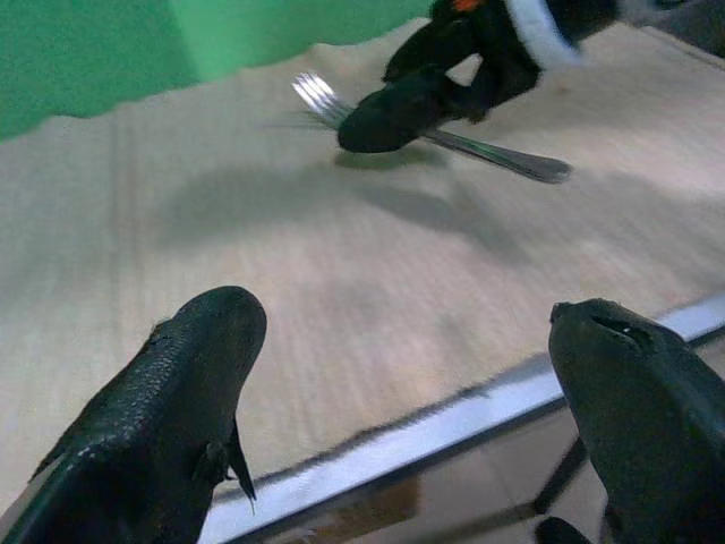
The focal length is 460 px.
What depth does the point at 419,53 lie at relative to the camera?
0.240m

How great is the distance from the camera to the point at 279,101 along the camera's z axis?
34.5 centimetres

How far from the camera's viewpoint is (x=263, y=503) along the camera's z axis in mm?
172

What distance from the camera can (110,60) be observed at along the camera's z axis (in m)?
0.345

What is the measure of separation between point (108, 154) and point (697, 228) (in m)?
0.365

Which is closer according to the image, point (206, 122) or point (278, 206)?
point (278, 206)

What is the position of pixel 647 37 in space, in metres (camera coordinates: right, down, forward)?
(0.215, -0.179, 0.351)

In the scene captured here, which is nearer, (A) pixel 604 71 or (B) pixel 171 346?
(B) pixel 171 346

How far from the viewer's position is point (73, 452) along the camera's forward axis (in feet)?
0.179

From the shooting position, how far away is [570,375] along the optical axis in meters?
0.092

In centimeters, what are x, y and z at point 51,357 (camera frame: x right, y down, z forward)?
(-15.1, 4.1, 22.1)

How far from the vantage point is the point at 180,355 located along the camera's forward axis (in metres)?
0.070

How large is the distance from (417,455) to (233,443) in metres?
0.107

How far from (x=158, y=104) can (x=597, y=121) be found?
12.56 inches

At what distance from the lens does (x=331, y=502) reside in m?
0.170

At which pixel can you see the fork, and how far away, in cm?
(487, 151), 27.9 cm

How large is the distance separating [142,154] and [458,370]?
0.856ft

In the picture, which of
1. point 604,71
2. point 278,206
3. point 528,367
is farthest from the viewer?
point 604,71
